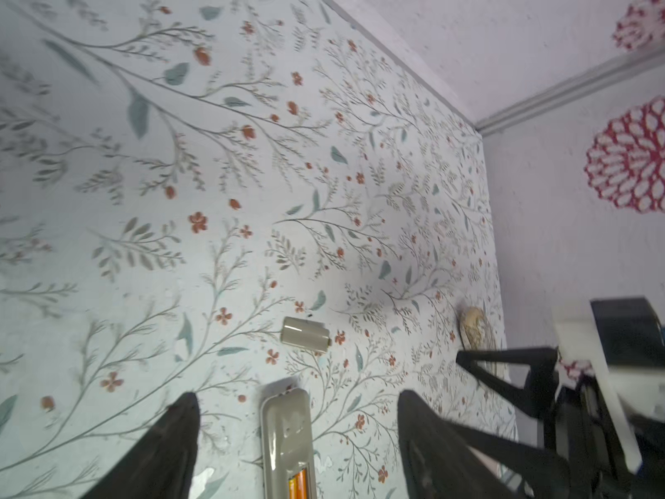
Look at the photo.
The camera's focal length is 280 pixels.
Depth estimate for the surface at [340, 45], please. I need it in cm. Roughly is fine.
Approximately 40 centimetres.

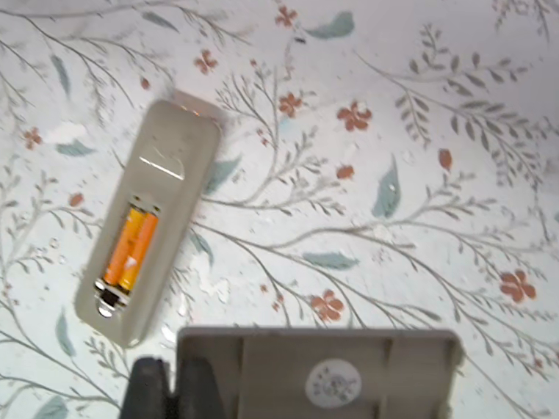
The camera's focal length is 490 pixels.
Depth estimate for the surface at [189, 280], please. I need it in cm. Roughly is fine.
Approximately 30 centimetres.

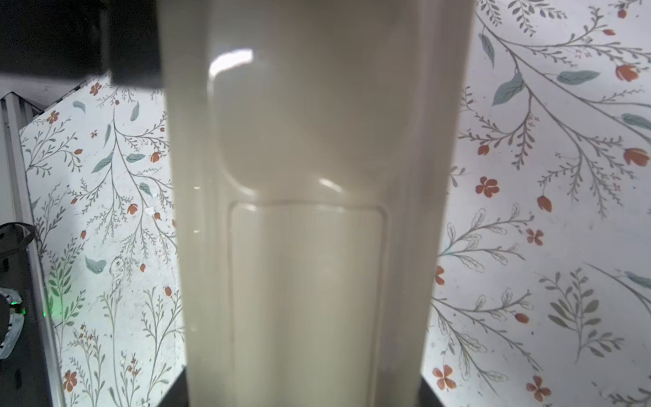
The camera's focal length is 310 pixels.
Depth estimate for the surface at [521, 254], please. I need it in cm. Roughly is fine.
Approximately 24 centimetres.

